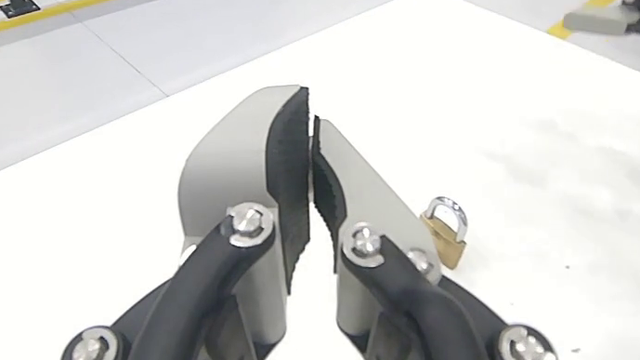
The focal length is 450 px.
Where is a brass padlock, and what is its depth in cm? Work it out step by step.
Pixel: (449, 237)
Opposite edges: (435, 197), (461, 256)
Size in the image = √((461 − 435)² + (256 − 197)²) = 64 px
Physical size ≈ 5.3 cm
Depth = focal length × physical size ÷ size in the image = 450 × 5.3 ÷ 64 = 37.3 cm
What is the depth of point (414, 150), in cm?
49.0
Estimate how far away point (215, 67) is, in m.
1.69
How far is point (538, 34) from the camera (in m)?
0.72
